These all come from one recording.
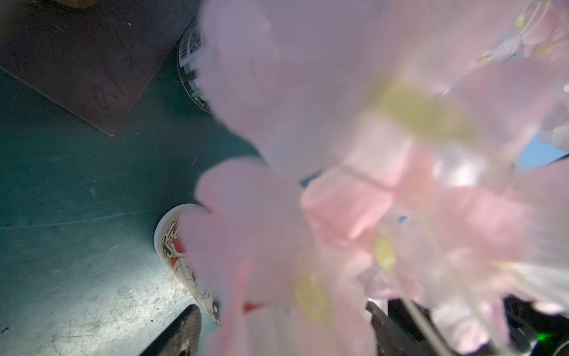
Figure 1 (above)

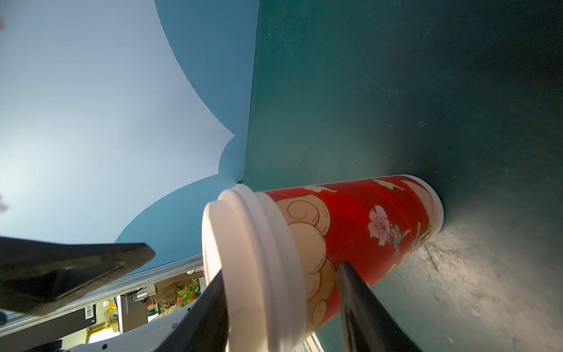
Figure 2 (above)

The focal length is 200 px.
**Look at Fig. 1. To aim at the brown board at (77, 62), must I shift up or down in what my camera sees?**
up

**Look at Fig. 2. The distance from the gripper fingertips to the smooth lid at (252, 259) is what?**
1 inch

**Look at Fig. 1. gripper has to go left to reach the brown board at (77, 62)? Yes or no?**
yes

